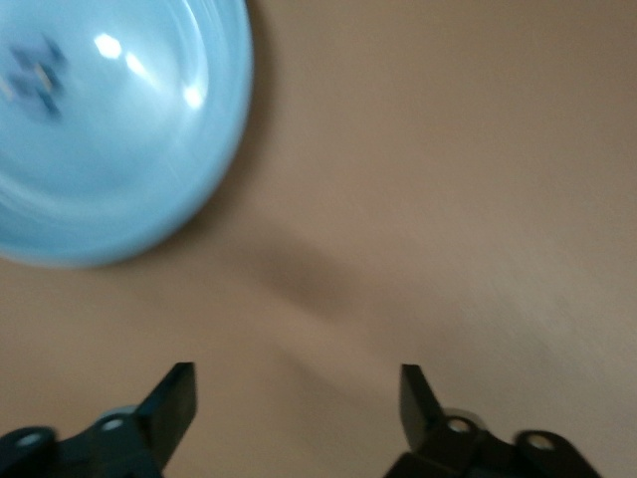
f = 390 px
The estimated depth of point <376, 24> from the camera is 19.9 centimetres.
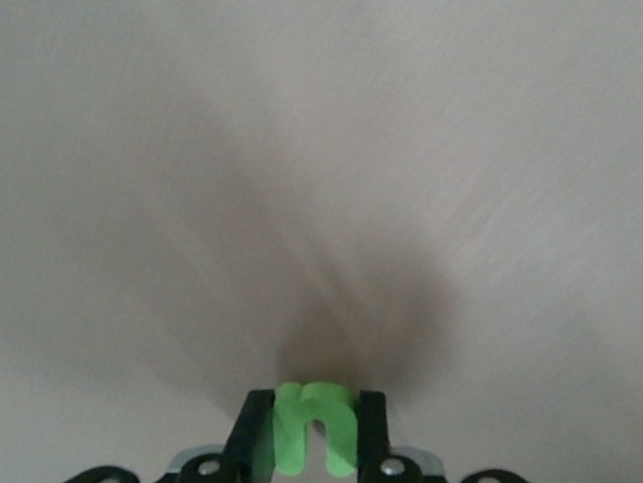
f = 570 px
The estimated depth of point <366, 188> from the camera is 15.1 centimetres.
